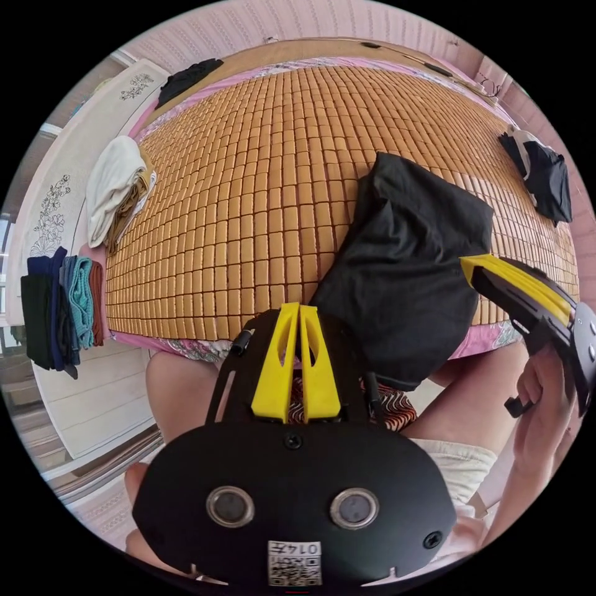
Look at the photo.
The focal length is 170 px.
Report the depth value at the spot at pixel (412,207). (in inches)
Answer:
7.8 inches.
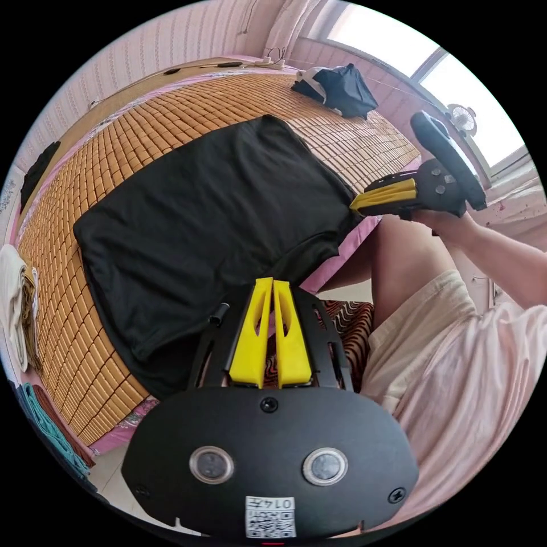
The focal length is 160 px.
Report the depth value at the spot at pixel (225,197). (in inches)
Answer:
8.5 inches.
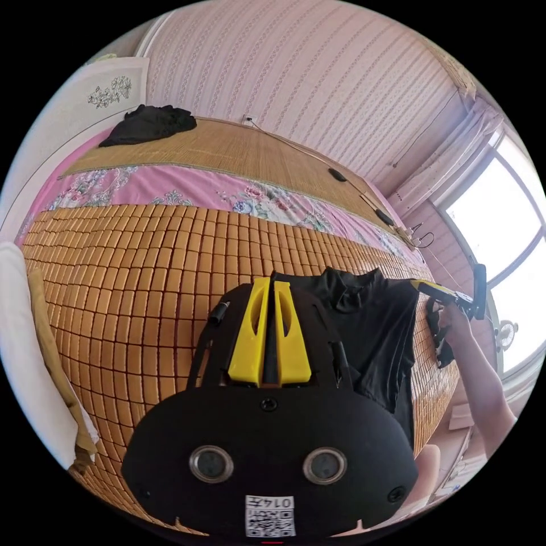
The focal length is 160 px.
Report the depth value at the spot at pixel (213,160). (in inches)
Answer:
18.0 inches.
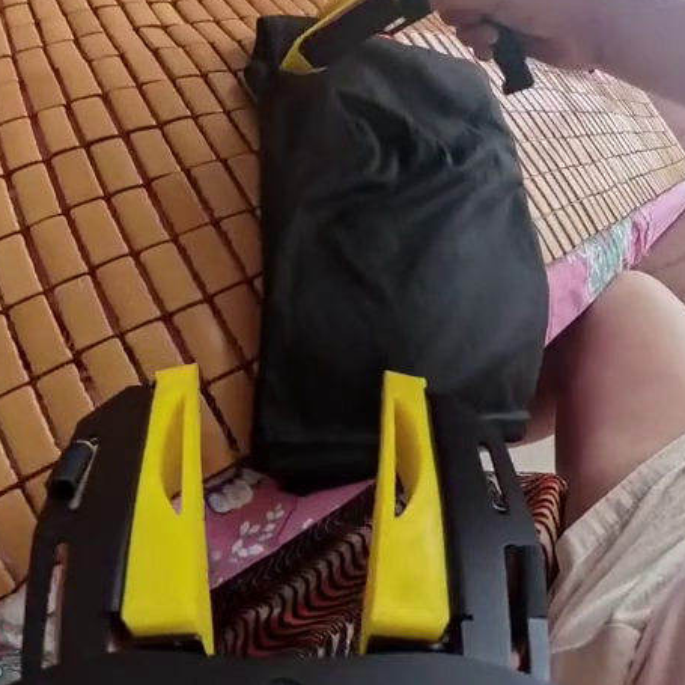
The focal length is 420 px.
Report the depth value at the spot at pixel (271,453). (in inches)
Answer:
7.8 inches.
